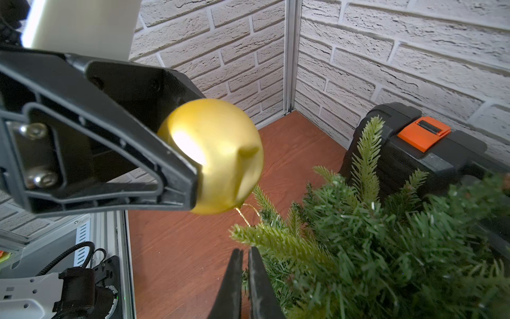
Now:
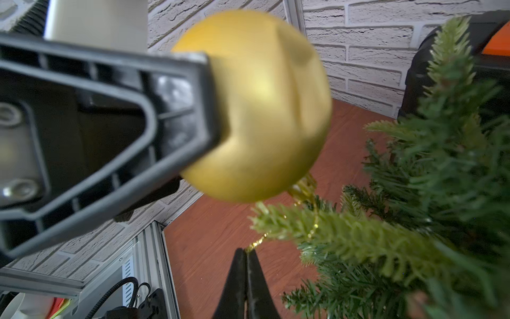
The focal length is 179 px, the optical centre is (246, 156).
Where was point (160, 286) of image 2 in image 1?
[116, 254]
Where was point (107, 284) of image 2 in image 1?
[57, 244]
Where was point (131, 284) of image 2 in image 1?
[86, 248]
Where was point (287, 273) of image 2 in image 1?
hidden
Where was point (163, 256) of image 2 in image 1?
[123, 226]
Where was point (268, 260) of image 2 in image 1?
[223, 245]
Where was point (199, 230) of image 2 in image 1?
hidden
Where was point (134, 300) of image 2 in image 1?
[88, 262]
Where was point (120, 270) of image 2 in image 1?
[73, 233]
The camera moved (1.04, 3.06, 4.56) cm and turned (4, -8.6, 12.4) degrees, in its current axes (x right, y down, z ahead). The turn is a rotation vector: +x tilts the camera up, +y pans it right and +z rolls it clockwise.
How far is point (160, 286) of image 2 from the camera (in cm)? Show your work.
In image 1: (116, 254)
Lens distortion: small, but non-square pixels can throw off triangulation
Depth by eye ≈ 48.2 cm
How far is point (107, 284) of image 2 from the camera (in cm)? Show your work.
In image 1: (57, 244)
Lens distortion: small, but non-square pixels can throw off triangulation
Depth by eye ≈ 57.5 cm
